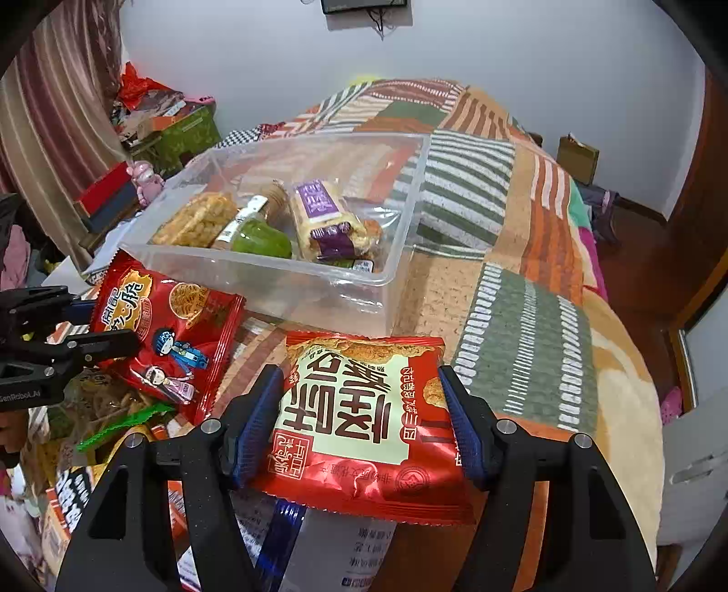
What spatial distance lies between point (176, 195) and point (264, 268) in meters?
0.195

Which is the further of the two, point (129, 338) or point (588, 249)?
point (588, 249)

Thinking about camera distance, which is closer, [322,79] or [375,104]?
[375,104]

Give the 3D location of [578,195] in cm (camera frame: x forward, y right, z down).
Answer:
(30.0, 33.4, -16.0)

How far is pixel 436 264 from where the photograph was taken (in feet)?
0.728

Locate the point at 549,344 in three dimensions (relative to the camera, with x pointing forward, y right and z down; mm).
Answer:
(151, 126, 27)

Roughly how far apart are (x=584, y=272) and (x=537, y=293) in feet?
0.471

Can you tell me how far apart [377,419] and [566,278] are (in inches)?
8.86

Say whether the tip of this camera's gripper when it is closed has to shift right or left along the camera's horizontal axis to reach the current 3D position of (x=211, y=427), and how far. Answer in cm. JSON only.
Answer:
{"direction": "left", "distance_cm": 4.5}

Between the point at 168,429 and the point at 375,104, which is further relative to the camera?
the point at 375,104

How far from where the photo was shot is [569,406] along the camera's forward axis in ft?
0.393

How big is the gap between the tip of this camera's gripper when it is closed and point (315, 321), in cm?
6.7

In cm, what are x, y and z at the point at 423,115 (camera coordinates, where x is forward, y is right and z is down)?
(39.0, 11.4, -31.4)

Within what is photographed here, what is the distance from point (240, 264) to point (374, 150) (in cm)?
18.0

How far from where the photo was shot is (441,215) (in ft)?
0.874

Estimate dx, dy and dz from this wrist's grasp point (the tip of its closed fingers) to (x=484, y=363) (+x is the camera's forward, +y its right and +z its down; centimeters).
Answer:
(2.6, 7.7, 0.0)

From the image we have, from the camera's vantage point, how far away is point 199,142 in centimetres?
129.6

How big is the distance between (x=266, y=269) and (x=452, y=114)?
1.544 ft

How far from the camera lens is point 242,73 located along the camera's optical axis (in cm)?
112.4

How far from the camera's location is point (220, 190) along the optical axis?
30.4 cm

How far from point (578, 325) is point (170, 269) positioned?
1.055 feet

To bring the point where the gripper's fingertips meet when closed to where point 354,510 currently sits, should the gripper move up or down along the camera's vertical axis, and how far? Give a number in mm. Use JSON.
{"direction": "down", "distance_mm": 27}

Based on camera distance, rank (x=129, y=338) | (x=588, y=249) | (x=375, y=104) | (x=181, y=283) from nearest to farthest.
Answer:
(x=129, y=338) → (x=181, y=283) → (x=588, y=249) → (x=375, y=104)

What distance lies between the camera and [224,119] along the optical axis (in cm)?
139.2

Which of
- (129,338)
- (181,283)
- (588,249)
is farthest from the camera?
(588,249)

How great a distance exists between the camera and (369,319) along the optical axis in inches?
6.37

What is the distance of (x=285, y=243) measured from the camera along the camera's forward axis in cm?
20.3
